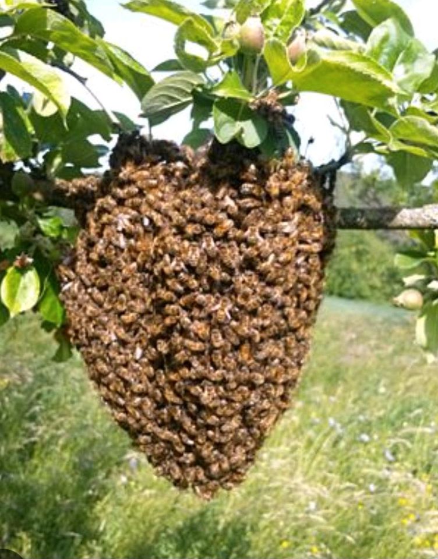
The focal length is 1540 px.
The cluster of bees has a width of 19cm.
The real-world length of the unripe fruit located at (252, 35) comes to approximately 3cm.
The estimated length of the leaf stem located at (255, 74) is 3cm.
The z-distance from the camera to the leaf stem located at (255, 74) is 115cm.
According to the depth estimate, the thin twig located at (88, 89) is 127cm from the camera.
